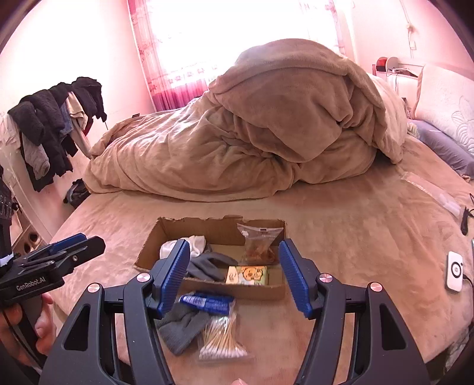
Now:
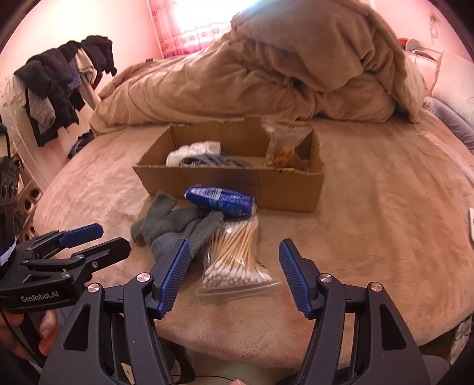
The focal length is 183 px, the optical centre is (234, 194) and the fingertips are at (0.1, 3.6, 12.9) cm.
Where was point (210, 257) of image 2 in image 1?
[202, 341]
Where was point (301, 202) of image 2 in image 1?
[271, 296]
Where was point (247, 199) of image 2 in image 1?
[225, 306]
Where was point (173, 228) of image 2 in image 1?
[173, 319]
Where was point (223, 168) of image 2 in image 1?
[205, 282]
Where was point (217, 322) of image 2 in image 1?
[212, 378]
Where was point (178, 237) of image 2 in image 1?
[177, 326]
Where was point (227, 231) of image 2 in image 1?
[212, 324]
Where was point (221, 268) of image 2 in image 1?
[210, 349]
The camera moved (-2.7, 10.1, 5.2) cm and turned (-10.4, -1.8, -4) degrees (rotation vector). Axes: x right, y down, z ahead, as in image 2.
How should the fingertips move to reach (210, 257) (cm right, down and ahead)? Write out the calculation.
Match in image 1: (202, 341)
Lens distortion: too large to triangulate
Estimated depth ≈ 17.5 cm
Right of the camera ≈ -2.4 cm
Down from the camera ≈ 6.3 cm
From the fingertips = (right, down, depth) - fingertips = (-2.4, 6.3, 17.5) - (0.1, 3.6, 12.9) = (-2.5, 2.7, 4.6) cm
Is that point where the fingertips would close? no
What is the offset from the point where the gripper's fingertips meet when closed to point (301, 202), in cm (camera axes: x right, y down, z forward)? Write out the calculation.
Match in image 1: (271, 296)
Lens distortion: too large to triangulate
Estimated depth ≈ 20.7 cm
Right of the camera ≈ 8.0 cm
Down from the camera ≈ 1.0 cm
From the fingertips = (right, down, depth) - fingertips = (8.0, 1.0, 20.7) - (0.1, 3.6, 12.9) = (7.9, -2.6, 7.8) cm
Is that point where the fingertips would close? no
